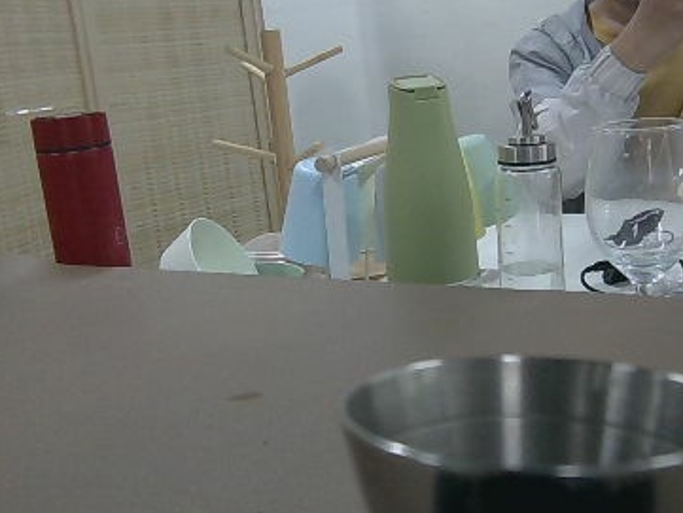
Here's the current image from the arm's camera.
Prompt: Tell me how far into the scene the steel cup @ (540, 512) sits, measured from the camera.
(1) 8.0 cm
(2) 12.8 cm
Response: 2

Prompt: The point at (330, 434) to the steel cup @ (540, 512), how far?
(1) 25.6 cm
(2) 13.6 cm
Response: 1

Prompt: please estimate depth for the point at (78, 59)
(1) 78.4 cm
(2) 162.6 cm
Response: 2

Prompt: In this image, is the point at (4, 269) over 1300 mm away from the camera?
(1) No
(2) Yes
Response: 1

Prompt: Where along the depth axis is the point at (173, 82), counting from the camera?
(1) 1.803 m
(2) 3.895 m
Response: 1

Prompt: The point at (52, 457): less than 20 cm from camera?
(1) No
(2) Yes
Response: 1

